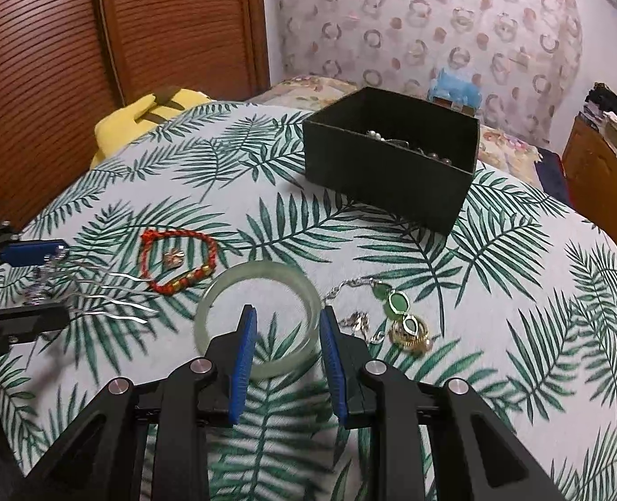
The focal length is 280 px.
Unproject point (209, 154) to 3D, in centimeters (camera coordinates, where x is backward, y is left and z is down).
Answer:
(-27.2, 10.6, -10.4)

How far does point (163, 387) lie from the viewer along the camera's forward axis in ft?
0.21

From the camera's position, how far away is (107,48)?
496 mm

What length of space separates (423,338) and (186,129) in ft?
1.20

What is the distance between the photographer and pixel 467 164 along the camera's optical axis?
233 millimetres

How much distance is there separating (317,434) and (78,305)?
18.3cm

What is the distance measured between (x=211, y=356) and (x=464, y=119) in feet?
0.92

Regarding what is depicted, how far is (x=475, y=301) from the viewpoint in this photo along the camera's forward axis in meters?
0.15

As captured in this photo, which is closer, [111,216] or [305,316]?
[305,316]

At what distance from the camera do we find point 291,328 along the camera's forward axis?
145 mm

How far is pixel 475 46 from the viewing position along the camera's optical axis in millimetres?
1218

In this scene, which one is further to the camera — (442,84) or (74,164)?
(442,84)

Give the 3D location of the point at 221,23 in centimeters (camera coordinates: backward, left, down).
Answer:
(-83.4, 34.8, -97.0)

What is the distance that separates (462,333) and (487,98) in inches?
82.06

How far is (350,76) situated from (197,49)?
4.517 ft

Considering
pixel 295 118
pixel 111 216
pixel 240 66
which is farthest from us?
pixel 240 66

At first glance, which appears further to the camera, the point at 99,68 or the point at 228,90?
the point at 228,90

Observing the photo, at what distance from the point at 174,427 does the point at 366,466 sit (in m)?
0.09

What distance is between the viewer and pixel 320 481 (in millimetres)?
92

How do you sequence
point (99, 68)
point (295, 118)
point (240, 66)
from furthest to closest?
point (240, 66) > point (99, 68) > point (295, 118)

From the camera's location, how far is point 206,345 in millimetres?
137

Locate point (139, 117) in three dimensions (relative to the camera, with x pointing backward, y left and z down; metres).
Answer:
(-0.541, 0.421, -0.338)

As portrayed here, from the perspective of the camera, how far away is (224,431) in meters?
0.11
